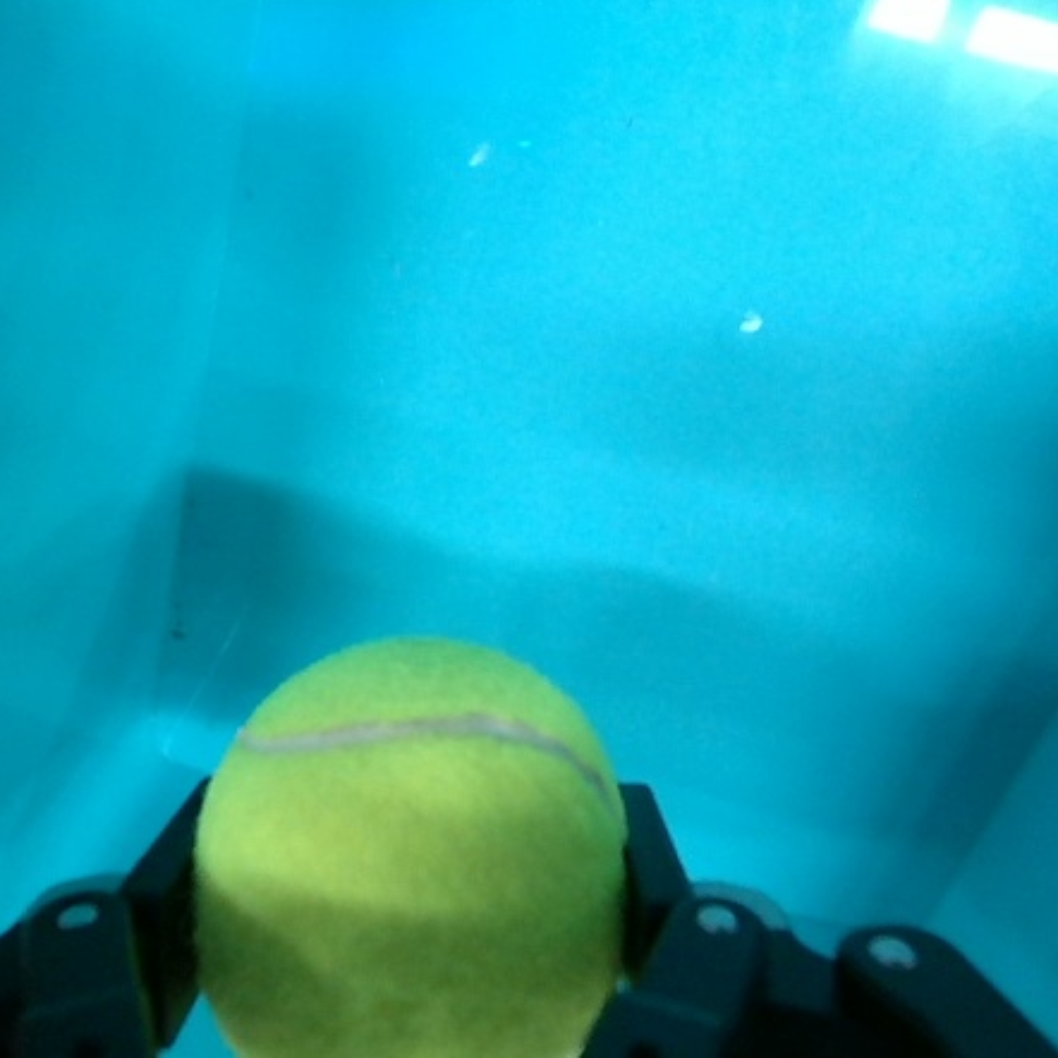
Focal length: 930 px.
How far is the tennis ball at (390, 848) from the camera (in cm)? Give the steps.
Real size ≈ 5.8 cm
Opposite edges: (197, 848), (621, 848)
Size in pixels = 621 - 197 = 424 px
Depth = focal length * real size / size in pixels = 930 * 5.8 / 424 = 12.7 cm
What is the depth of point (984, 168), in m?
0.183
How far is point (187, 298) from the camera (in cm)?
18.4
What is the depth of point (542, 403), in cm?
20.6
